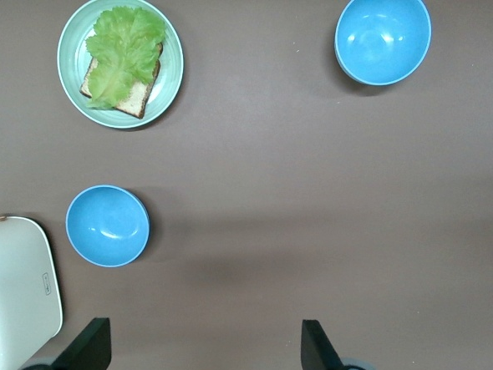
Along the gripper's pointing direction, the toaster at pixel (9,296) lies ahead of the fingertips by 0.285 metres.
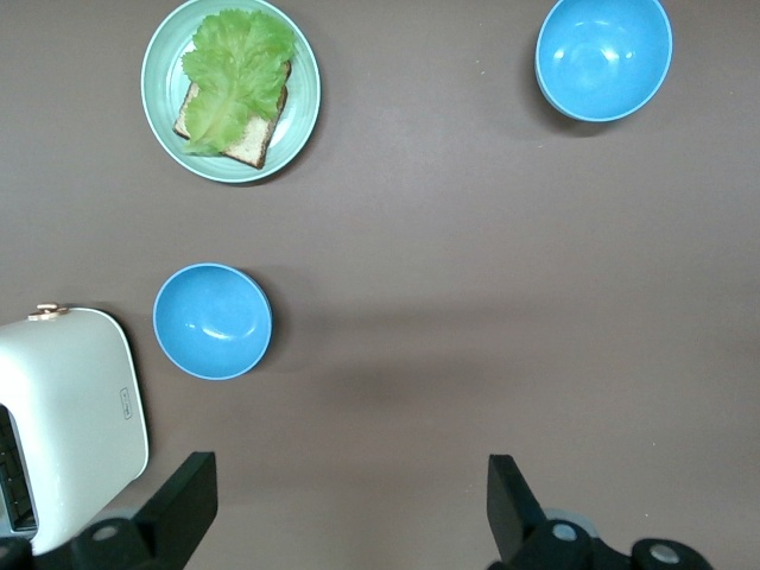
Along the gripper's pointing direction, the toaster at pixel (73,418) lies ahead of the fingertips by 0.286 metres.
